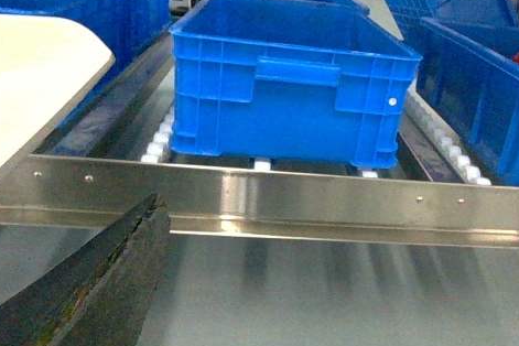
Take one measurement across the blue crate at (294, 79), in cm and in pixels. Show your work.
True span ≈ 29.2 cm
Endpoints: (177, 71), (406, 88)
Span in pixels = √((406 - 177)² + (88 - 71)²) = 230 px
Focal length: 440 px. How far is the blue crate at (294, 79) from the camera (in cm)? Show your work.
Depth = focal length × true span / span in pixels = 440 × 29.2 / 230 = 55.9 cm
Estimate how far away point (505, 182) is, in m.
0.64
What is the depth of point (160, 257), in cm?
9.7
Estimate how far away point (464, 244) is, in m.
0.59
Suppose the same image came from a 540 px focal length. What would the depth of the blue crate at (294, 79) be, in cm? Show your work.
Depth = focal length × true span / span in pixels = 540 × 29.2 / 230 = 68.6 cm
